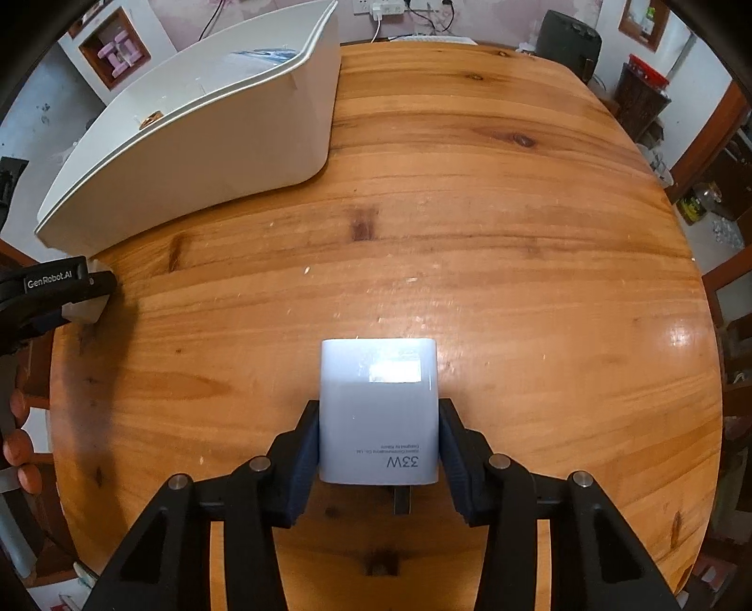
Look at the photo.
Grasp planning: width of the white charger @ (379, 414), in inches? 1.6 in
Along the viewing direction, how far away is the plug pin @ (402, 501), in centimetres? 10.2 cm
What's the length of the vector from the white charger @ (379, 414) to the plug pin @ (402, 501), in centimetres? 4.2 cm
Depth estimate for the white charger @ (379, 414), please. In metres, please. 0.094 m
